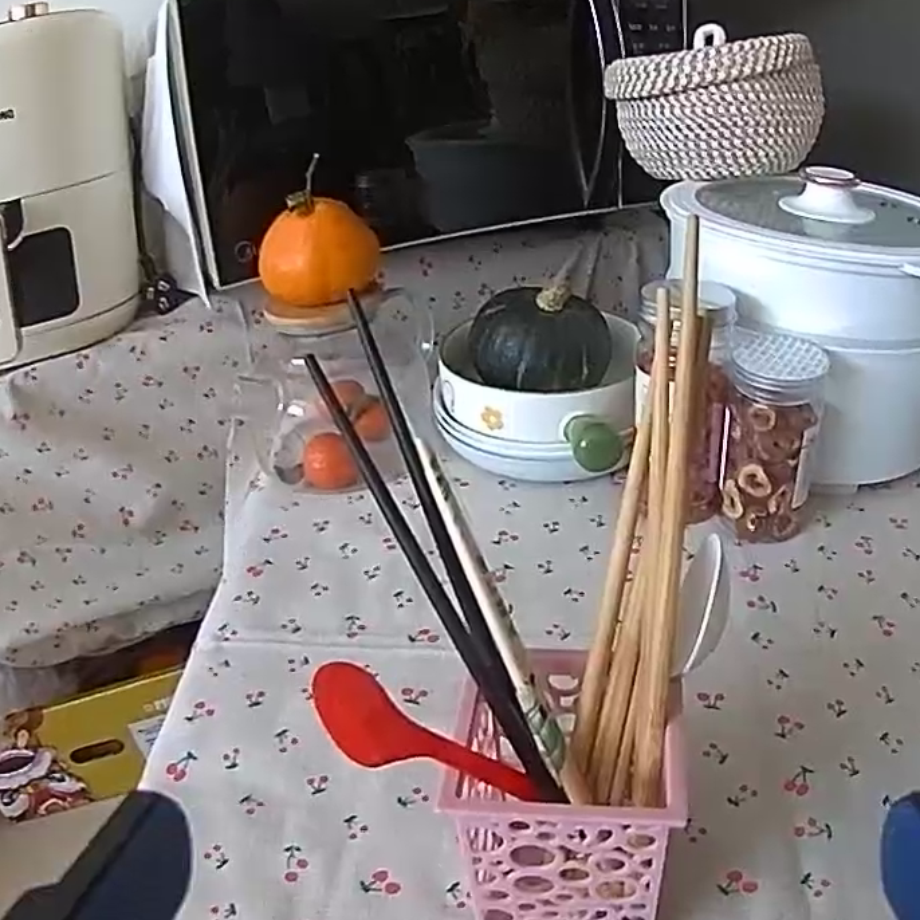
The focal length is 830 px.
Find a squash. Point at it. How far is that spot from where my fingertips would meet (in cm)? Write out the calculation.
Where the fingertips would meet: at (531, 781), depth ≈ 13.1 cm
Squash: at (535, 342), depth ≈ 53.1 cm
Forward = object depth - fingertip depth = 53.1 - 13.1 = 40.0 cm
Right of the fingertips ≈ 0.2 cm
Down from the fingertips ≈ -18.2 cm
Straight-line distance = sqrt(forward^2 + right^2 + down^2) = sqrt(40.0^2 + 0.2^2 + (-18.2)^2) = 43.9 cm
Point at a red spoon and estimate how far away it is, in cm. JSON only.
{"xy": [356, 712], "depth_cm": 21.5}
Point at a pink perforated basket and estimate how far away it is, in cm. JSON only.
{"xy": [550, 875], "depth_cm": 26.7}
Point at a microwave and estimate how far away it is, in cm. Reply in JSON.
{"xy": [437, 82], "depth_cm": 57.4}
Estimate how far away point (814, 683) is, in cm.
41.2
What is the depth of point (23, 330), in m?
0.55
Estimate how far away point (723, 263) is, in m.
0.47
